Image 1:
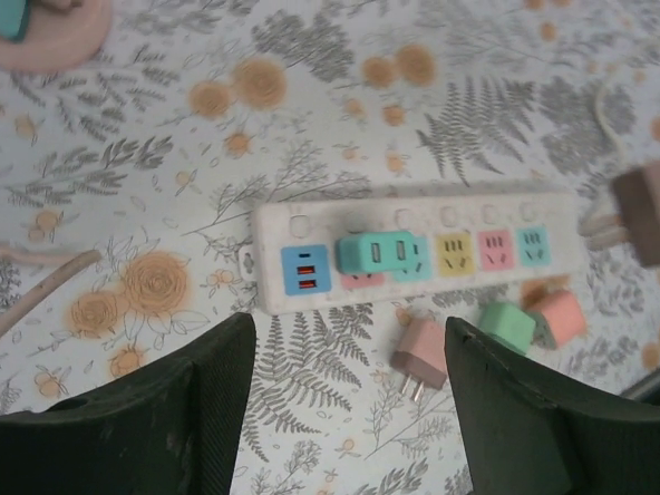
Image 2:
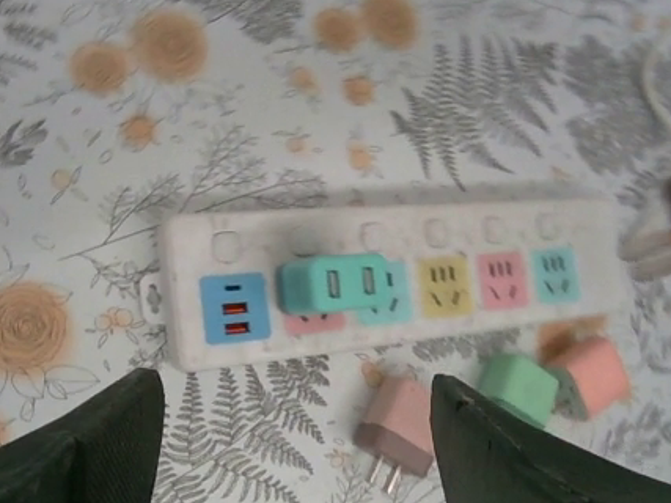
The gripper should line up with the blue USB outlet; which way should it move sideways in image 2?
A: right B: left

A: right

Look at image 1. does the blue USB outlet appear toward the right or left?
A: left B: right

B: right

